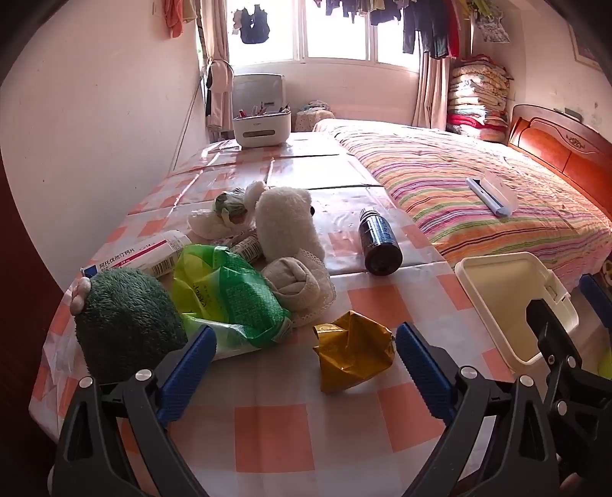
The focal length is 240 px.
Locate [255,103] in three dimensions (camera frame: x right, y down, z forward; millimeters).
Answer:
(-445, -1384, 1716)

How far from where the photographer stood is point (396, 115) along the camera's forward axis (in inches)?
90.95

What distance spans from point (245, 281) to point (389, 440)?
174mm

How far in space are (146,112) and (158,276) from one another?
2.844 ft

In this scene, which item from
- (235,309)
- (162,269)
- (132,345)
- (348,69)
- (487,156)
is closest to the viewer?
(132,345)

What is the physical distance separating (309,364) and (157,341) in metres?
0.121

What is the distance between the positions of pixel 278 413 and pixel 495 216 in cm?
51.2

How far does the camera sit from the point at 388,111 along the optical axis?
2.280 metres

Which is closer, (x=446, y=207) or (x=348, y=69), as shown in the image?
(x=446, y=207)

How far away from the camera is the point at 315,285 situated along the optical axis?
8.22 inches

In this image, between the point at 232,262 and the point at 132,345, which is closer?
the point at 132,345

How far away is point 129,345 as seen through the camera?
11.8 cm

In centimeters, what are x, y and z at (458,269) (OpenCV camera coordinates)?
(19.1, 1.2, 24.9)

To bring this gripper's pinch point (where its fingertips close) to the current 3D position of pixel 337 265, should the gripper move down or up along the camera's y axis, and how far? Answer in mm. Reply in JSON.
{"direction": "up", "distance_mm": 28}

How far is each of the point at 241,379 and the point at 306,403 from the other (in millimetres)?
57

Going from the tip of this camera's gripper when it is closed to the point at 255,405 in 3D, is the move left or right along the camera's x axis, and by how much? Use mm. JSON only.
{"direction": "left", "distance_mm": 39}

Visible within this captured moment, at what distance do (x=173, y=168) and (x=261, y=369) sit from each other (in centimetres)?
110.6

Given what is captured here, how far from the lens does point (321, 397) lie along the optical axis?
16.0 cm

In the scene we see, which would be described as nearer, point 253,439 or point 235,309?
point 253,439

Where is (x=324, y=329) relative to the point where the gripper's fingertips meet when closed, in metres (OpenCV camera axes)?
(0.014, 0.018, 0.040)

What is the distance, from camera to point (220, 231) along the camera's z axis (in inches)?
12.43

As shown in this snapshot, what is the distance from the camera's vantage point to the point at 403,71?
6.335ft

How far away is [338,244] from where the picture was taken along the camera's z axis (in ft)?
1.014

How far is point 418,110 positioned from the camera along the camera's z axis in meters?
2.174

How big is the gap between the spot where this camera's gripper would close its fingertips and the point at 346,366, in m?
0.056

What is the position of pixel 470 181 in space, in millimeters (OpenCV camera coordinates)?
(400, -189, 445)

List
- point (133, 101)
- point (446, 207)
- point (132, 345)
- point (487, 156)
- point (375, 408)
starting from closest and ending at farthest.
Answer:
1. point (132, 345)
2. point (375, 408)
3. point (446, 207)
4. point (133, 101)
5. point (487, 156)
